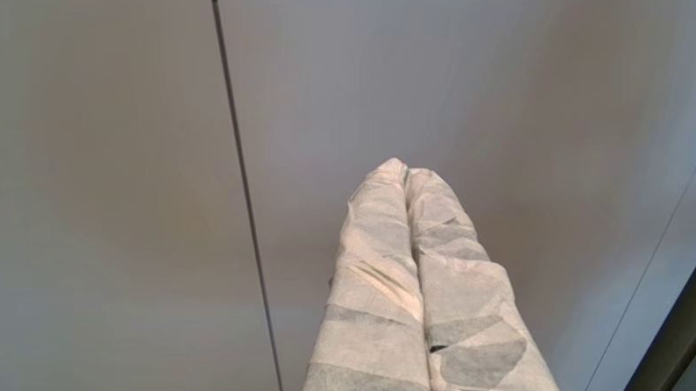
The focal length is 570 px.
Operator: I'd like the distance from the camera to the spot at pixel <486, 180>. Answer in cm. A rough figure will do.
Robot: 55
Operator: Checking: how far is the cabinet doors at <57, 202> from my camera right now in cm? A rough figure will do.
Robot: 52
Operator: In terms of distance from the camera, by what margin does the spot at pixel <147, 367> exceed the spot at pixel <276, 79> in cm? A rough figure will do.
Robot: 27
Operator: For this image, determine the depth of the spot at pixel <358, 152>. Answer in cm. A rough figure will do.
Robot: 51
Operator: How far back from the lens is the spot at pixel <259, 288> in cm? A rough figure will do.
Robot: 63
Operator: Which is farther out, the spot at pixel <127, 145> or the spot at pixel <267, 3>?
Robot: spot at pixel <127, 145>
